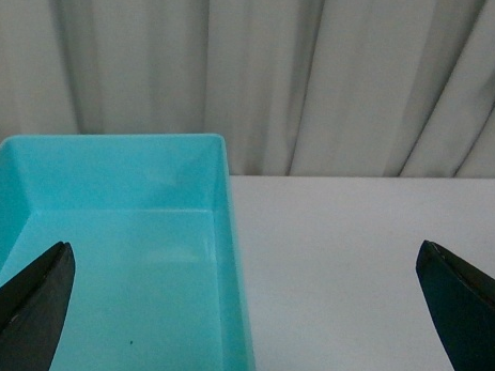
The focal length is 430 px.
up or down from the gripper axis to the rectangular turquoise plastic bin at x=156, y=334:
down
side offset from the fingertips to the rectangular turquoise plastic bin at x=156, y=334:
5 cm left
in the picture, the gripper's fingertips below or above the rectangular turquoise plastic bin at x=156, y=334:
above
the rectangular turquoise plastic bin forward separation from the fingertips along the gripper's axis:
17 cm
